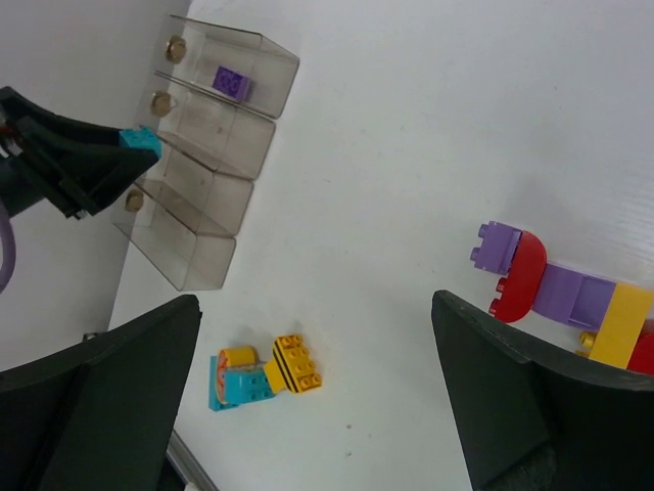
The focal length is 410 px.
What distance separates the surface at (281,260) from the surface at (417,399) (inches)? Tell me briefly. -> The surface at (281,260) and the surface at (417,399) sit about 8.4 inches from each other.
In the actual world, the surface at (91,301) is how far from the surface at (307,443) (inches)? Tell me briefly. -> Measured point to point, the surface at (91,301) and the surface at (307,443) are 23.0 inches apart.
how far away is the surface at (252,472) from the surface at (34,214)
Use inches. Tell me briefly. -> Between the surface at (34,214) and the surface at (252,472), the distance is 21.6 inches.
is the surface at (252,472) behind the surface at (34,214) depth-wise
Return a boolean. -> false
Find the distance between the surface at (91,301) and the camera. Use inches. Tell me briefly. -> The range from the camera to the surface at (91,301) is 31.3 inches.
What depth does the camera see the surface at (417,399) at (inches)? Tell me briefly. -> From the viewpoint of this photo, the surface at (417,399) is 14.0 inches away.
